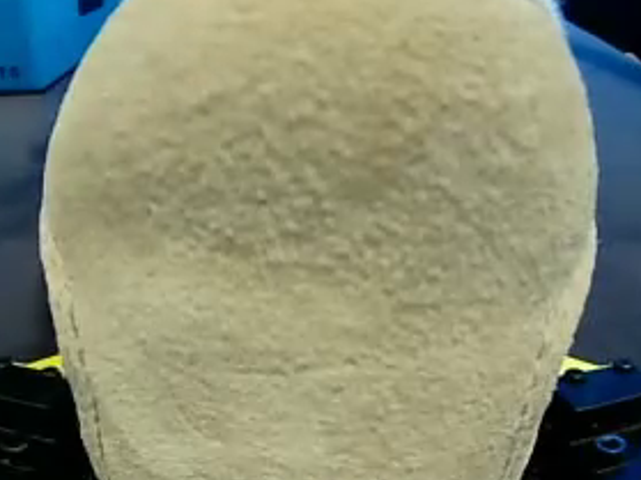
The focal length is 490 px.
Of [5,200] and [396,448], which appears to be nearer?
[396,448]

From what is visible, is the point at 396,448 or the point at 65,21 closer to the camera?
the point at 396,448

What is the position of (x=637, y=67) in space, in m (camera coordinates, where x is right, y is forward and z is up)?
(0.403, 0.490, 0.199)

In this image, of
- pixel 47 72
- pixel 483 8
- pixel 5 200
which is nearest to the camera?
pixel 483 8

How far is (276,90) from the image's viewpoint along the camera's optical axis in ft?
0.138

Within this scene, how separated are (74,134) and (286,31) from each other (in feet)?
0.082

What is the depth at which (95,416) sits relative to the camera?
2.15 inches

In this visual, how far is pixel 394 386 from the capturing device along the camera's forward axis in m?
0.050

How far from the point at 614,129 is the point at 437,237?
0.350 meters

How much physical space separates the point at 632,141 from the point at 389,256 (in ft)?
1.128

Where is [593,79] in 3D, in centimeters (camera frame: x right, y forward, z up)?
(28.3, 42.3, 15.4)

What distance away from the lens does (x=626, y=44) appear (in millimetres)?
954

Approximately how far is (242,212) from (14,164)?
0.249 metres

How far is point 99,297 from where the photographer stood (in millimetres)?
49

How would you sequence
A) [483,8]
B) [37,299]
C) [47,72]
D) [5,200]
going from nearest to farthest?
1. [483,8]
2. [37,299]
3. [5,200]
4. [47,72]

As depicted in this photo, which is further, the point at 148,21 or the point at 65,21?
the point at 65,21

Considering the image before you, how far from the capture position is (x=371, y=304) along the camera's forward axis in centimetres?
4.8

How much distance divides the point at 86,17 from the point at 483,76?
43.1cm

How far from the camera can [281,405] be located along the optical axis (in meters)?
0.050

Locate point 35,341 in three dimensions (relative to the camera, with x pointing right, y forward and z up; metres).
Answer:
(-0.094, 0.141, -0.038)

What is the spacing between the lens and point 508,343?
2.04 inches

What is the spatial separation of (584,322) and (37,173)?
264 millimetres

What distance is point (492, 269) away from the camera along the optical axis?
1.92 inches
